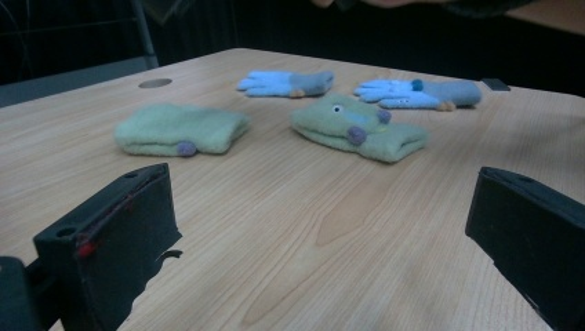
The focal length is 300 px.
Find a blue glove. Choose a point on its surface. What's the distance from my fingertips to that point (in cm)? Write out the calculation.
Where the fingertips would meet: pixel (318, 185), depth ≈ 11.4 cm
Blue glove: pixel (287, 84), depth ≈ 39.7 cm
Forward = object depth - fingertip depth = 39.7 - 11.4 = 28.3 cm
Right of the fingertips ≈ -1.6 cm
Down from the fingertips ≈ -11.5 cm
Straight-line distance = √(forward² + right² + down²) = √(28.3² + (-1.6)² + (-11.5)²) = 30.6 cm
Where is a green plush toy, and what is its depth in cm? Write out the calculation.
Position in the image: (340, 122)
Edge pixels: (301, 109), (418, 148)
Size in pixels = √((418 - 301)² + (148 - 109)²) = 123 px
True size ≈ 11.2 cm
Depth = focal length · true size / size in pixels = 300 · 11.2 / 123 = 27.3 cm
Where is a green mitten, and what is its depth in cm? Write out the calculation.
Position in the image: (169, 130)
Edge pixels: (116, 127), (243, 133)
Size in pixels = √((243 - 116)² + (133 - 127)²) = 127 px
True size ≈ 11.3 cm
Depth = focal length · true size / size in pixels = 300 · 11.3 / 127 = 26.7 cm
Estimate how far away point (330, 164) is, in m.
0.248
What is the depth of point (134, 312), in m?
0.142
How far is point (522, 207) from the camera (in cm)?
7.1
